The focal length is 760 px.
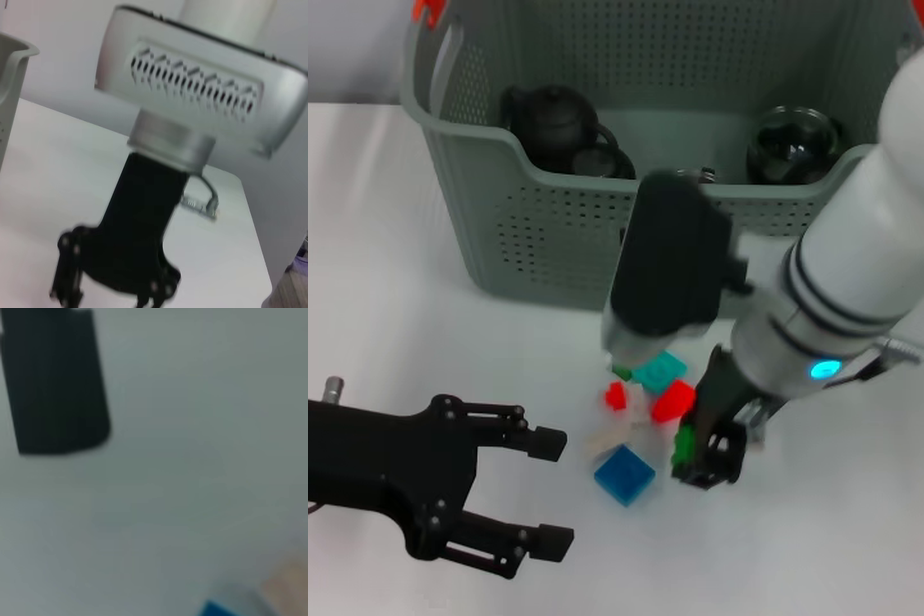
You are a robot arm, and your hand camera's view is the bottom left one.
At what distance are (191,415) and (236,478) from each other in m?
0.024

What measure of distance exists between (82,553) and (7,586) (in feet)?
0.081

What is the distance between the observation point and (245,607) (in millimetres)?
228

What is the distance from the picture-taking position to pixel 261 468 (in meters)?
0.239

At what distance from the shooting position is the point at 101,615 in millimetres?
225

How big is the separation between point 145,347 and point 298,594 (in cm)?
9.0

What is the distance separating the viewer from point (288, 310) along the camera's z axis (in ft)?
0.832

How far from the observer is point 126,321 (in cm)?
25.0

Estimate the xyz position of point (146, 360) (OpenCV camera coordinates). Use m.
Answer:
(-0.002, -0.032, 0.247)

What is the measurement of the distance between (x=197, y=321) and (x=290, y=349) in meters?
0.031

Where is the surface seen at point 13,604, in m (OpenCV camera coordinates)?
(-0.042, 0.042, 0.224)

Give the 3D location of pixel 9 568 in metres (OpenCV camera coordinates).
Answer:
(-0.043, 0.032, 0.227)

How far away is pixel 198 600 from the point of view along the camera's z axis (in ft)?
0.747

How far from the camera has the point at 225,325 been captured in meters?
0.251

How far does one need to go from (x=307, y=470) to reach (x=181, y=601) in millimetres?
56

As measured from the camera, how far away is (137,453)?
0.782ft

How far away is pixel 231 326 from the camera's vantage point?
251 mm

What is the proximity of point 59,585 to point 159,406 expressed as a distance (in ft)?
0.210
